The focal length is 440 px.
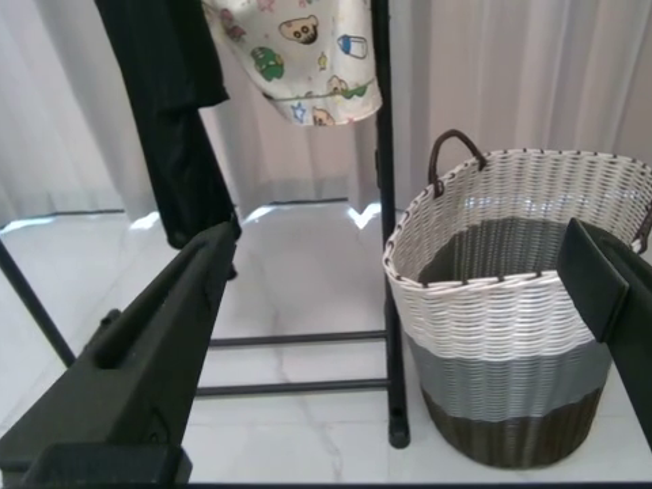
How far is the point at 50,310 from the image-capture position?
4.096ft

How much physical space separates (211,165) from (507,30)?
91.5 cm

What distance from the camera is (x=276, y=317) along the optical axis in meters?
1.15

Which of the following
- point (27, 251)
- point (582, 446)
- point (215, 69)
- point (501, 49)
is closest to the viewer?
point (215, 69)

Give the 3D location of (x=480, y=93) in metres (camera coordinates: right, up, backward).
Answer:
(0.462, 0.454, -1.273)

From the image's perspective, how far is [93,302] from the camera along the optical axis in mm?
1263

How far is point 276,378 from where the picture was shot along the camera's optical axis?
3.235 feet

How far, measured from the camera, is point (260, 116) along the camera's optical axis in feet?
4.79

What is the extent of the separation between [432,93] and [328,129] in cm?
34.3

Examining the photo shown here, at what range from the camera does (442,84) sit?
1275mm

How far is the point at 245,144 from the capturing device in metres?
1.49

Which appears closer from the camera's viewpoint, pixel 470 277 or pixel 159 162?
pixel 159 162

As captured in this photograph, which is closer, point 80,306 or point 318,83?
point 318,83

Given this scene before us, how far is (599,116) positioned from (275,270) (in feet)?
3.58

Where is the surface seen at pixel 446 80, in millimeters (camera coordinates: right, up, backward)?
(356, 483, -1264)

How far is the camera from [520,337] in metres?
0.53

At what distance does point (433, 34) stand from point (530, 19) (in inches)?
10.30

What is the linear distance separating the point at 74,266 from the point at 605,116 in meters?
1.69

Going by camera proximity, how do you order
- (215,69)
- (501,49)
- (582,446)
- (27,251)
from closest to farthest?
(215,69), (582,446), (501,49), (27,251)

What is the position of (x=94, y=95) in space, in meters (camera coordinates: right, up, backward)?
(-0.707, 0.458, -1.410)

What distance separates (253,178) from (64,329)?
707 millimetres

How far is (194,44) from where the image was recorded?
1.933ft

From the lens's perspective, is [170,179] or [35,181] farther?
[35,181]
